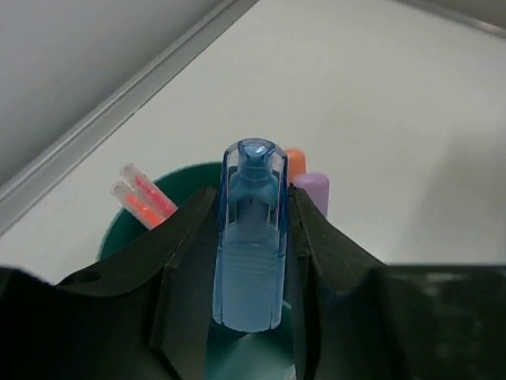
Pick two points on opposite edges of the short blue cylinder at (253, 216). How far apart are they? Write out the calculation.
True span ≈ 6.3 cm
Edge pixels: (246, 332), (258, 139)
Span in pixels = √((258 − 246)² + (332 − 139)²) = 193 px
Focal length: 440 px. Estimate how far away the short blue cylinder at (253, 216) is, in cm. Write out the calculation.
Depth = focal length × true span ÷ span in pixels = 440 × 6.3 ÷ 193 = 14.4 cm
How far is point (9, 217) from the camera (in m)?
0.386
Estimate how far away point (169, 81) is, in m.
0.501
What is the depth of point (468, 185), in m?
0.421
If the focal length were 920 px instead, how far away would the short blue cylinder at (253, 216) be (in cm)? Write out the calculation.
Depth = focal length × true span ÷ span in pixels = 920 × 6.3 ÷ 193 = 30.0 cm
